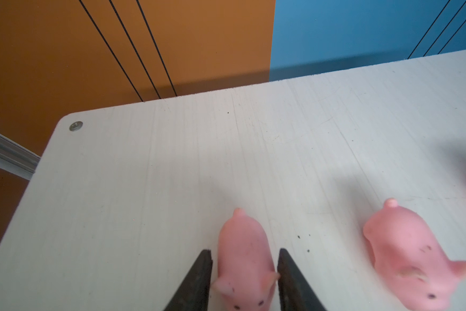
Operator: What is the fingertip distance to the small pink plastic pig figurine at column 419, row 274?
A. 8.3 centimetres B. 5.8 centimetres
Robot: A
